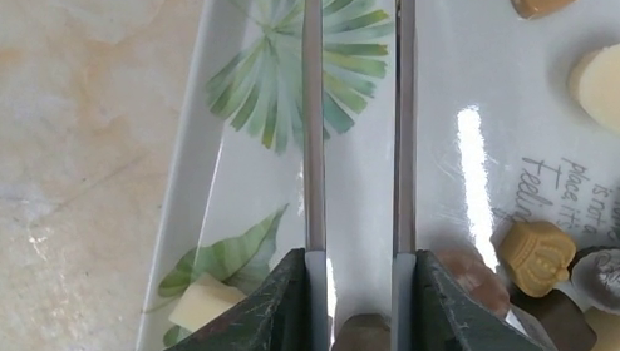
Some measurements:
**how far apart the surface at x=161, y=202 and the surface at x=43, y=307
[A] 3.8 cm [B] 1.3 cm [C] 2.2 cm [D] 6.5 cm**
D

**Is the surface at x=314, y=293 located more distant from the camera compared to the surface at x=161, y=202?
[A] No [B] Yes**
A

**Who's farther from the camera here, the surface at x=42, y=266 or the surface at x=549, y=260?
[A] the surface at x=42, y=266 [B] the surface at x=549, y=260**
A

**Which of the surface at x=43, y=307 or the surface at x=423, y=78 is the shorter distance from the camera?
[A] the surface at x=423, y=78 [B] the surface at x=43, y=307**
A

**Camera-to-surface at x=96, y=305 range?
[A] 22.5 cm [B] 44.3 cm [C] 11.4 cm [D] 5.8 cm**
A

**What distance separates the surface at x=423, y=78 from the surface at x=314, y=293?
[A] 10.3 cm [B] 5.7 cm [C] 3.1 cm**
A

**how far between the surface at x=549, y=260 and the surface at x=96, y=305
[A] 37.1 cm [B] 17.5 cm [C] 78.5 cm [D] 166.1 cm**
B

